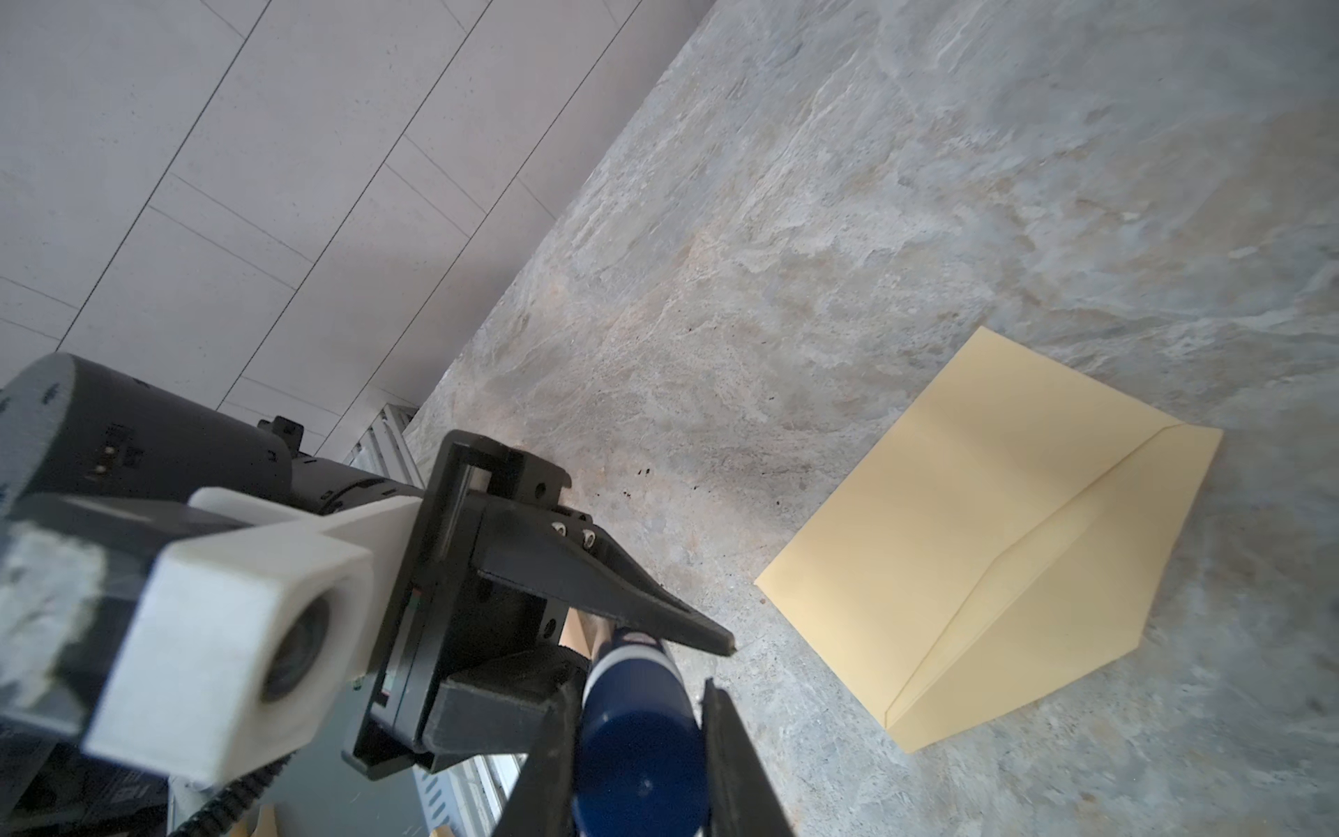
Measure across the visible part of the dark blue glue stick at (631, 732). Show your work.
Real span: about 2.1 cm
Opposite edges: (579, 732), (700, 732)
Apparent span = 700 - 579 = 121 px
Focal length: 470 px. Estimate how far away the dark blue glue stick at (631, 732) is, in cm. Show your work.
Depth = focal length * real span / apparent span = 470 * 2.1 / 121 = 8.2 cm
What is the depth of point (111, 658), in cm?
6.8
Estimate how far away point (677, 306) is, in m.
0.457
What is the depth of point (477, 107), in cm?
55.7
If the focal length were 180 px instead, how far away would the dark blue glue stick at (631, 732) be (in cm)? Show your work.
Depth = focal length * real span / apparent span = 180 * 2.1 / 121 = 3.1 cm
